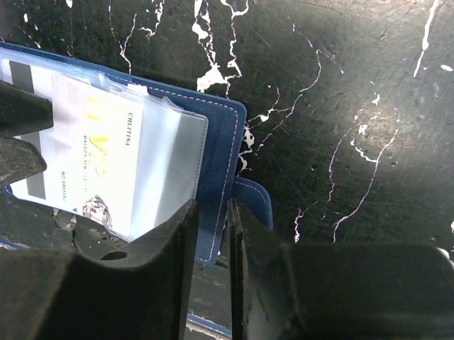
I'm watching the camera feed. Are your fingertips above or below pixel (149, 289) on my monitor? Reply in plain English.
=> The fingertips appear above pixel (149, 289) in the photo.
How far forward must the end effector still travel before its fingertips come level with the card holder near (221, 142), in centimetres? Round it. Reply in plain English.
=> That'd be 2 centimeters.
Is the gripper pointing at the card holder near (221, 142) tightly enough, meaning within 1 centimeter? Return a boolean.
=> false
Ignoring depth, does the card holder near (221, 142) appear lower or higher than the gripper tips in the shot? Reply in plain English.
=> In the shot, the card holder near (221, 142) appears higher than the gripper tips.
